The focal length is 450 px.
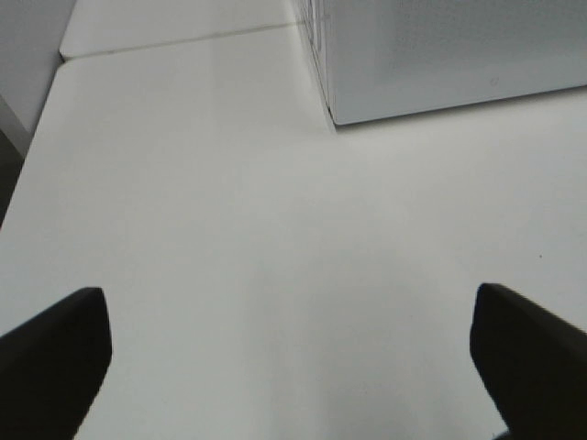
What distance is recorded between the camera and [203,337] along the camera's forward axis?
14.94 inches

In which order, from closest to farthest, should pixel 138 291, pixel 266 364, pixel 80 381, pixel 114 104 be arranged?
pixel 80 381
pixel 266 364
pixel 138 291
pixel 114 104

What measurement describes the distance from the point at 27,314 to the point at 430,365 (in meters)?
0.35

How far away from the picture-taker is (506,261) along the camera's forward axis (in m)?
0.40

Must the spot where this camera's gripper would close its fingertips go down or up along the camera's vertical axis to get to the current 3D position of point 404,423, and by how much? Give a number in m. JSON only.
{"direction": "down", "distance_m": 0.126}

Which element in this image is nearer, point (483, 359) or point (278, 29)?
point (483, 359)

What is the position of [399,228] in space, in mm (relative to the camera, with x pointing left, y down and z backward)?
(-102, 27, -429)

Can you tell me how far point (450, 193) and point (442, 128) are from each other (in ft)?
0.30

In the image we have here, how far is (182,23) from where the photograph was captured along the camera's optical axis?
0.70 m

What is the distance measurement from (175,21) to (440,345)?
605 mm

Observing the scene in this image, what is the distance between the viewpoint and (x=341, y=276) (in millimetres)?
403

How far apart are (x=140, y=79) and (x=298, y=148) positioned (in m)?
0.27

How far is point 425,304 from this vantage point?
378 mm

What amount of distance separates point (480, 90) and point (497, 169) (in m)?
0.09

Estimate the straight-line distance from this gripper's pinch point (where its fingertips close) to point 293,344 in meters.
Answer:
0.26

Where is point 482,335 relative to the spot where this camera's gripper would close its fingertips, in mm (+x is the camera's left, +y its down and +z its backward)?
(-49, 3, 4)

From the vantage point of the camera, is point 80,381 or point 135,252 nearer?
point 80,381

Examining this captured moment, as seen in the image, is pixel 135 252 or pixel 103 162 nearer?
pixel 135 252

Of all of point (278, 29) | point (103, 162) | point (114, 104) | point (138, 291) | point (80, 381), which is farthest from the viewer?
point (278, 29)

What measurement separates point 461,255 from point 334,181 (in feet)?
0.47

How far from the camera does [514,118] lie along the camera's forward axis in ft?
1.65

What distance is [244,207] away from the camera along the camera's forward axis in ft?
1.52

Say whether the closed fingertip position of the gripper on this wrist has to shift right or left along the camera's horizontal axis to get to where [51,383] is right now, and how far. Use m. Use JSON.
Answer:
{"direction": "left", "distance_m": 0.049}

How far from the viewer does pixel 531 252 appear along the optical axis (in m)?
0.40

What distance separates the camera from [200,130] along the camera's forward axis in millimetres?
546

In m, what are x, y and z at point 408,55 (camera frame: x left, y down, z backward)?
(-0.114, -0.141, -0.444)

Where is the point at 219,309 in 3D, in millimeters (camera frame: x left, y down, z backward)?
(63, 95, -395)
